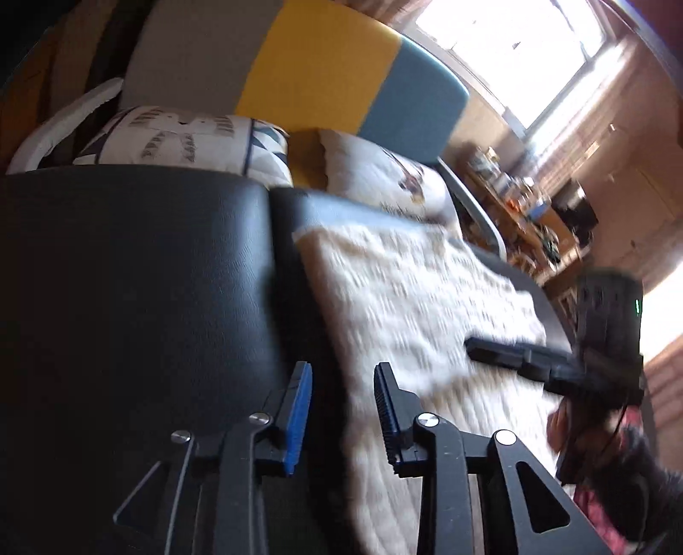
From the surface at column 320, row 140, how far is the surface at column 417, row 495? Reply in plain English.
In the real scene, the surface at column 320, row 140 and the surface at column 417, row 495 are separated by 81.2 cm, point to point.

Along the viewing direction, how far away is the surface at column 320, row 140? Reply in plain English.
The surface at column 320, row 140 lies at roughly 67.0 cm from the camera.

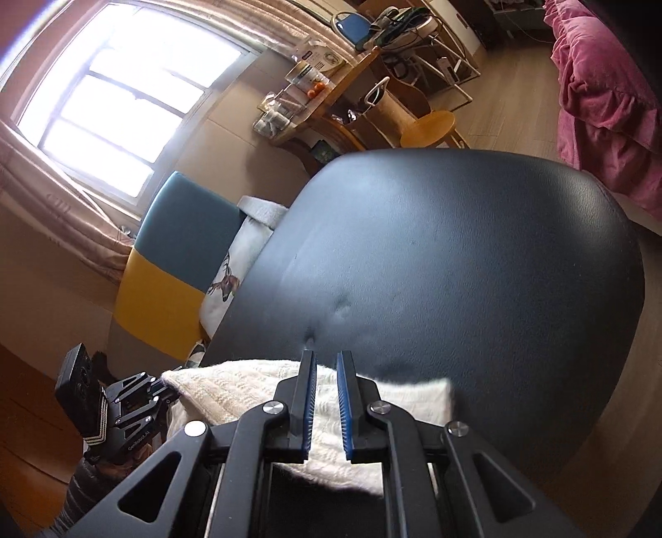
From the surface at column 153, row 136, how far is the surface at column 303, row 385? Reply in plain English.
In the real scene, the surface at column 153, row 136 and the surface at column 303, row 385 are separated by 151.8 cm, point to point.

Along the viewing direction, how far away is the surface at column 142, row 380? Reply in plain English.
The surface at column 142, row 380 lies at roughly 24.4 cm from the camera.

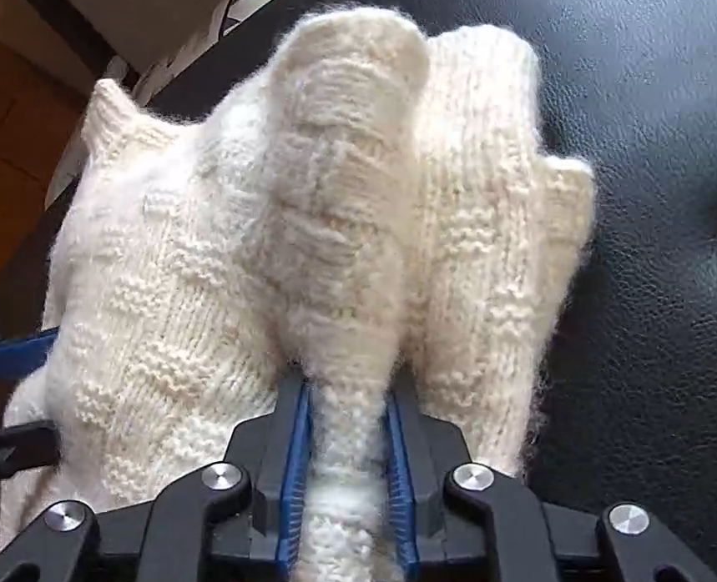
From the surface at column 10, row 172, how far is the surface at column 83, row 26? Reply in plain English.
In the real scene, the surface at column 10, row 172 and the surface at column 83, row 26 are separated by 58.0 cm, point to point.

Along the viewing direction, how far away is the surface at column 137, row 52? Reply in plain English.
The surface at column 137, row 52 lies at roughly 103.1 cm from the camera.

